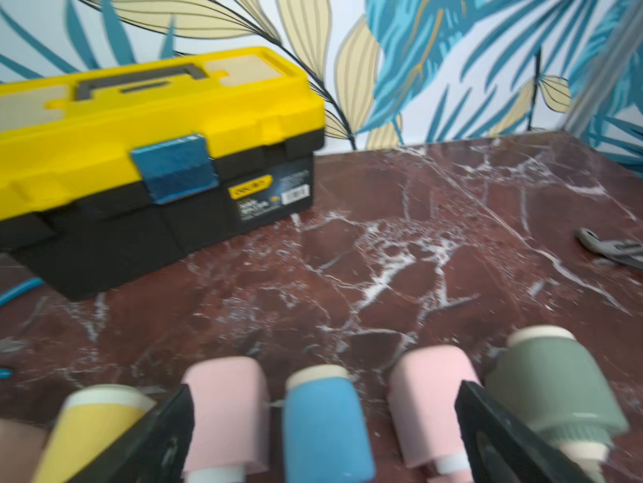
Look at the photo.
The distance from the camera to the spot at (x=409, y=92) comes out to 53 centimetres.
Along the camera's viewing axis, the spot at (x=584, y=358) is 21 centimetres out.
The direct distance between the spot at (x=42, y=241) and the spot at (x=79, y=106) works out to 12 centimetres.
The distance separating the spot at (x=84, y=208) and the spot at (x=584, y=358) is roughly 44 centimetres.
Measured point to point, the spot at (x=409, y=92) and the spot at (x=107, y=27) are 50 centimetres apart.
